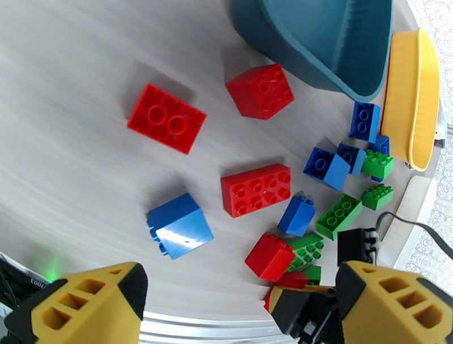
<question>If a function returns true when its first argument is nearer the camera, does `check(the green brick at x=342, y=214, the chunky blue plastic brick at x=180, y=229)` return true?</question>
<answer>No.</answer>
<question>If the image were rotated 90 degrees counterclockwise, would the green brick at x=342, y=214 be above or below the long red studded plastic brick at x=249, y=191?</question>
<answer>Above.</answer>
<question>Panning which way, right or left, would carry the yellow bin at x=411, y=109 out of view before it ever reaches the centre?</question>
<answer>Left.</answer>
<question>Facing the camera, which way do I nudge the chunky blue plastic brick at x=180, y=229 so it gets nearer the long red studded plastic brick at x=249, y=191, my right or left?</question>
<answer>Left.</answer>
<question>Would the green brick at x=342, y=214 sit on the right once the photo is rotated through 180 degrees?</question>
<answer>No.</answer>
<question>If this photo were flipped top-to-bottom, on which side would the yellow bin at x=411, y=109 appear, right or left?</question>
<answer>Right.</answer>
